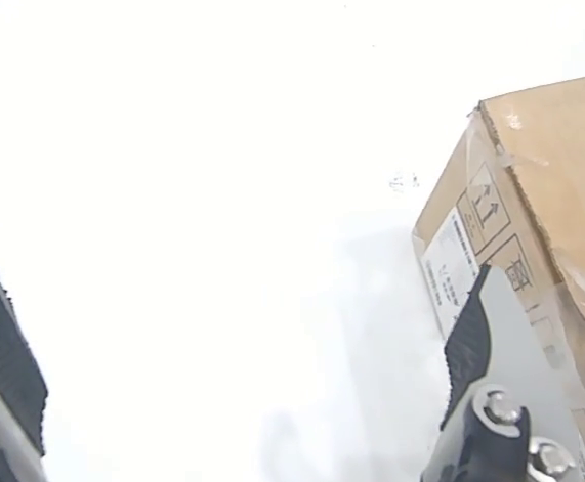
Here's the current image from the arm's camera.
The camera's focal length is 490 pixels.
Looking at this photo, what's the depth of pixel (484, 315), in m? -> Pixel (484, 315) sits about 0.113 meters away.
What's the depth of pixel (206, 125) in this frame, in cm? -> Depth: 42.9 centimeters.
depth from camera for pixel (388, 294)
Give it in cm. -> The camera is 37.6 centimeters from pixel (388, 294).
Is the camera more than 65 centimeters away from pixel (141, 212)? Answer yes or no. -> no
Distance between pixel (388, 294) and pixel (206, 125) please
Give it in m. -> The distance is about 0.211 meters.
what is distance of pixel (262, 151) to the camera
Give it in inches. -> About 16.5 inches from the camera.
